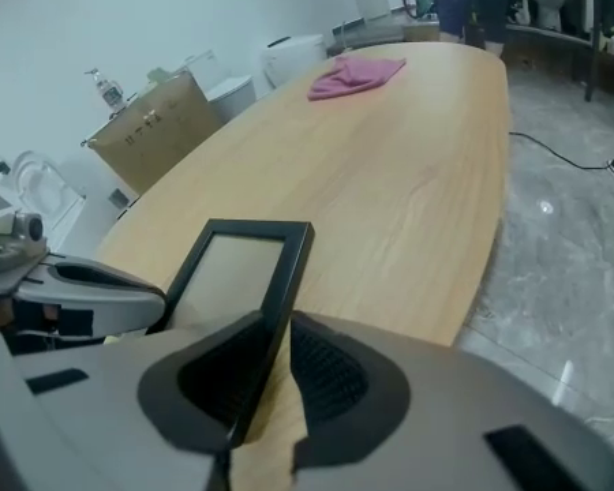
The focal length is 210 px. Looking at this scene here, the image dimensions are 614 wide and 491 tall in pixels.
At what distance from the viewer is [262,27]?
3.990 feet

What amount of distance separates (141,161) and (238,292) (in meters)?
0.927

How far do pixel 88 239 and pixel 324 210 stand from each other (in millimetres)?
1385

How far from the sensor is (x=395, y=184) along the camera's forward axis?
0.532 feet

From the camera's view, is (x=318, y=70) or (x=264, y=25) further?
(x=264, y=25)

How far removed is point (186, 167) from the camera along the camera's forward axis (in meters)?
0.335

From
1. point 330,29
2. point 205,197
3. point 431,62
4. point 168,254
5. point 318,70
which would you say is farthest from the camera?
point 330,29

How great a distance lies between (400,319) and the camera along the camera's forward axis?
112mm

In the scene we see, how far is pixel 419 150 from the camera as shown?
0.173 metres

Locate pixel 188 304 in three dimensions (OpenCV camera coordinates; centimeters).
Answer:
(-9.0, 4.9, 14.5)

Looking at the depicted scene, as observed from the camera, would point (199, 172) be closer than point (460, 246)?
No

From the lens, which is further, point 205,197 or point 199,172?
point 199,172

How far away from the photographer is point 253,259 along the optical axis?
0.499ft

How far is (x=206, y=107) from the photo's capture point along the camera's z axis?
29.55 inches

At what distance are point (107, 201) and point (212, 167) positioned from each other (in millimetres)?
1595

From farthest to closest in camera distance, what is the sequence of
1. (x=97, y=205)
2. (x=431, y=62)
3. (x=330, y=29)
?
(x=330, y=29), (x=97, y=205), (x=431, y=62)

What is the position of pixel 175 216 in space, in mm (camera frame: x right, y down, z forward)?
(-182, -37, 249)

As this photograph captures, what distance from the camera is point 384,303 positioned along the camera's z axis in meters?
0.120

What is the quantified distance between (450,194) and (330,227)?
0.314ft

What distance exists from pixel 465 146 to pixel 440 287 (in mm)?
140

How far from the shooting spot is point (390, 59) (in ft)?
1.066

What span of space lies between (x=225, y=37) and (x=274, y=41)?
513 mm

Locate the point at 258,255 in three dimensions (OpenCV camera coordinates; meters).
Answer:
(-0.036, 0.008, 0.153)
